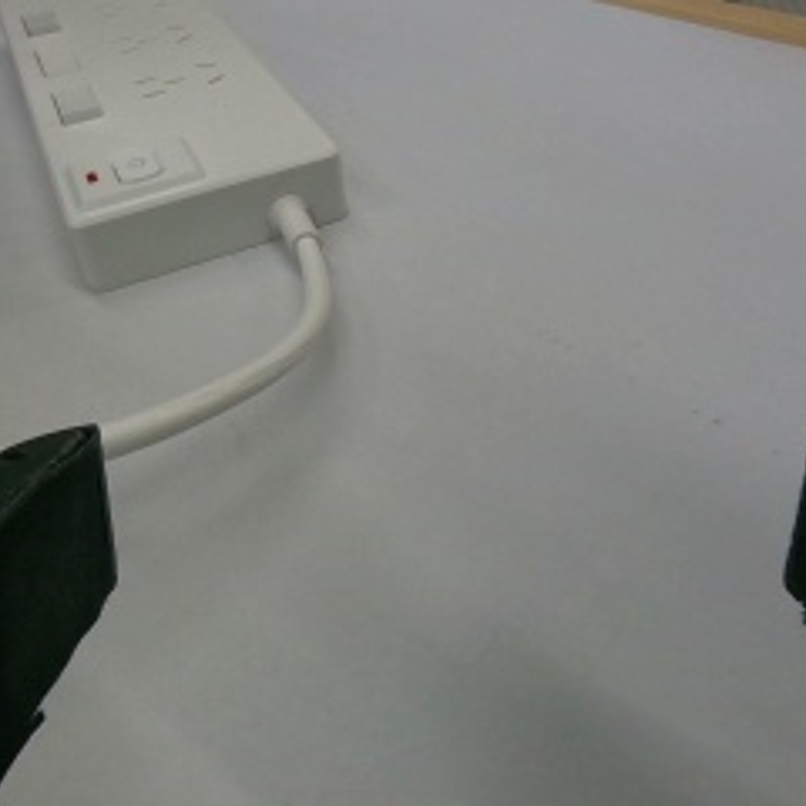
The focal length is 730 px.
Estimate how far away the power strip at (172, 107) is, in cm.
25.2
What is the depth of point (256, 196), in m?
0.23
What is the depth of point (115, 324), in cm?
21.4
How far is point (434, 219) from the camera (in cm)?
24.3
